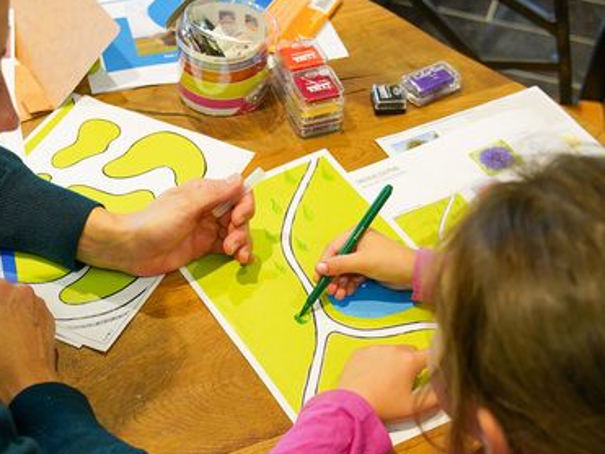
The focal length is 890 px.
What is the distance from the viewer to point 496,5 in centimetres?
303

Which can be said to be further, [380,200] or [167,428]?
[380,200]

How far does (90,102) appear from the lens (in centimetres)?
127

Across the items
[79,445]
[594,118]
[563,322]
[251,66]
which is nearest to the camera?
[563,322]

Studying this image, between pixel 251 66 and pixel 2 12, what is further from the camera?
pixel 251 66

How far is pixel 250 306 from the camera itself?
3.38ft

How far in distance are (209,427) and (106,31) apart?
620 mm

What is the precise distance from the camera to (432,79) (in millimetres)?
1322

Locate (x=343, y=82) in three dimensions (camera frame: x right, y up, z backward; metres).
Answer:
(0.06, 0.21, -1.33)

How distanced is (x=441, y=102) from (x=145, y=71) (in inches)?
17.1

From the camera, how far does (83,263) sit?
1064 mm

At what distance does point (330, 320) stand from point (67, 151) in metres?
0.45

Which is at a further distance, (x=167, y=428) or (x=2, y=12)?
(x=167, y=428)

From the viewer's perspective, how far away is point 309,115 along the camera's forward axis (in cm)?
122

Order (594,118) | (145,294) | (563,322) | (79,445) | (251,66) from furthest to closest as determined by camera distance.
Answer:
(594,118)
(251,66)
(145,294)
(79,445)
(563,322)

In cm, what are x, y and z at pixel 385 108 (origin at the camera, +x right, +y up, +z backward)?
(12, 17, -129)

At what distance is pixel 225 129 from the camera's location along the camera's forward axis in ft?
4.11

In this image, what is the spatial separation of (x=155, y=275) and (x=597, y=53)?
3.31ft

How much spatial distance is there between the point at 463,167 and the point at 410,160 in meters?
0.07

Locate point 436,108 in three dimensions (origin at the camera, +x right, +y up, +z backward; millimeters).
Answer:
(189, 168, -1312)

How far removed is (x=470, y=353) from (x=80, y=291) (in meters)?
0.50

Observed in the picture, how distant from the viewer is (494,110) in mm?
1314

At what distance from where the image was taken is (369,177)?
3.94ft
